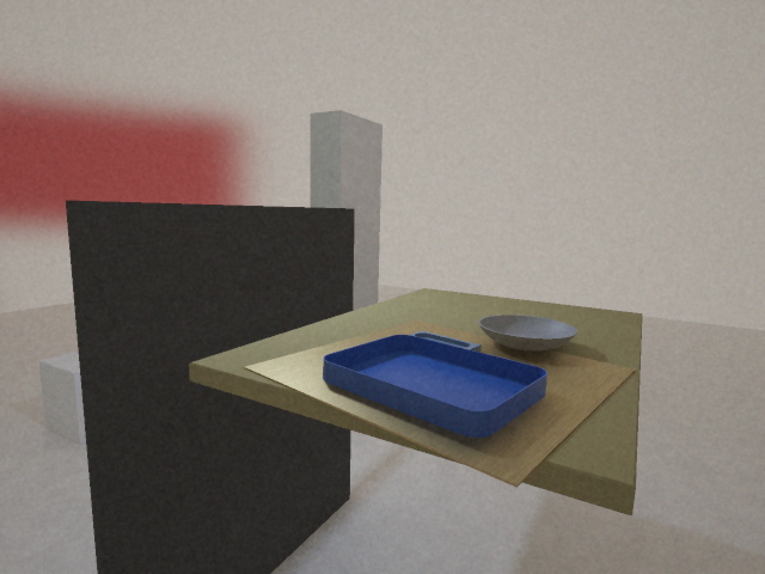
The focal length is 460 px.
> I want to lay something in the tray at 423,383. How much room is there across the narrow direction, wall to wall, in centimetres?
17 centimetres
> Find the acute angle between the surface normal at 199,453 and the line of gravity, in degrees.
90°
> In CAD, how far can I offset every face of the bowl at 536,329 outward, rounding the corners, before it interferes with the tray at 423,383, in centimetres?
9 centimetres
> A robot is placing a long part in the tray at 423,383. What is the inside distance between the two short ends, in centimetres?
23 centimetres
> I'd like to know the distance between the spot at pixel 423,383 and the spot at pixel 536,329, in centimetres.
32 centimetres
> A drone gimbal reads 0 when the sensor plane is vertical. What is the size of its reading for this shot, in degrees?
10°
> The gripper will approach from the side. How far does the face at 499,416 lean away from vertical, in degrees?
0°
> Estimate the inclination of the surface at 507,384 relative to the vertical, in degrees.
88°
